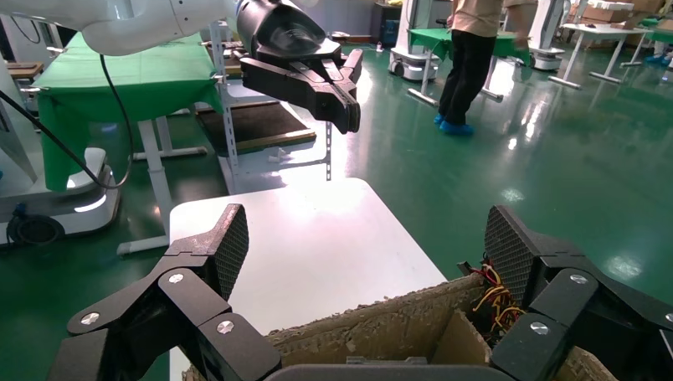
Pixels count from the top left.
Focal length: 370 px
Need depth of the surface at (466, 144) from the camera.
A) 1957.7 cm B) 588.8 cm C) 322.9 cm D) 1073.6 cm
C) 322.9 cm

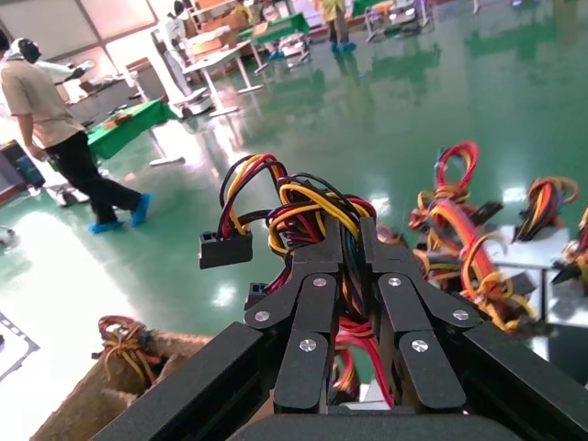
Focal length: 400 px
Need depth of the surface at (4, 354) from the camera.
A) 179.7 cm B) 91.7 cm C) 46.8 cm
A) 179.7 cm

